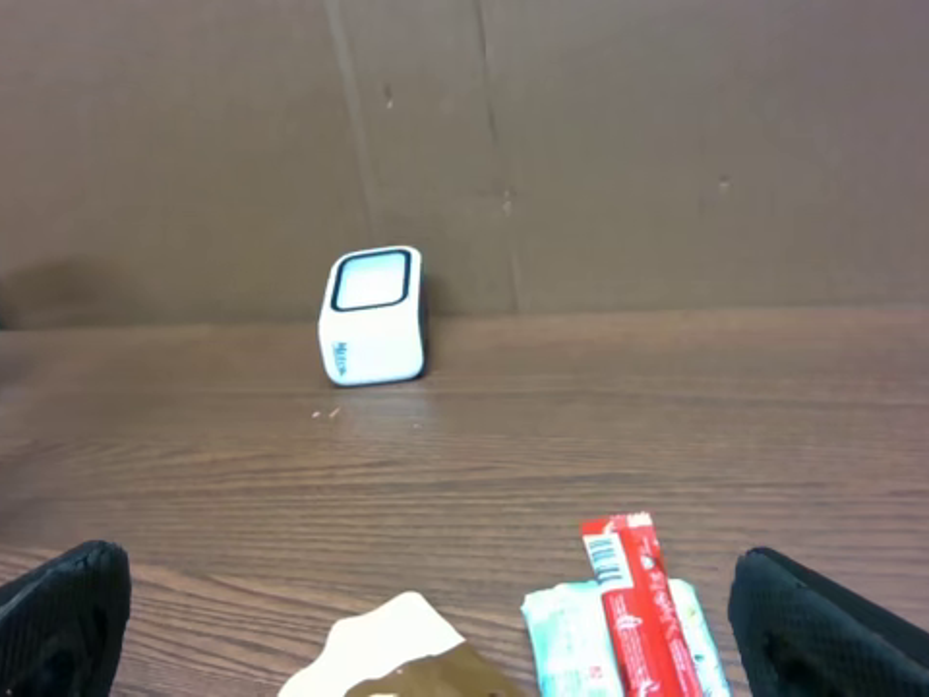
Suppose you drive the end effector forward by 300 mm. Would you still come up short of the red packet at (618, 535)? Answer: no
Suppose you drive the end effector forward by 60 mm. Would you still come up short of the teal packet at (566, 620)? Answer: yes
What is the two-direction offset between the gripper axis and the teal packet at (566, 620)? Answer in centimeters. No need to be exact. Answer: The gripper should go 6 cm to the right and 15 cm down.
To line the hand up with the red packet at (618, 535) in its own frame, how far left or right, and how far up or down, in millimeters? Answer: The in-plane displacement from the gripper axis to the red packet at (618, 535) amounts to 84 mm to the right and 128 mm down.
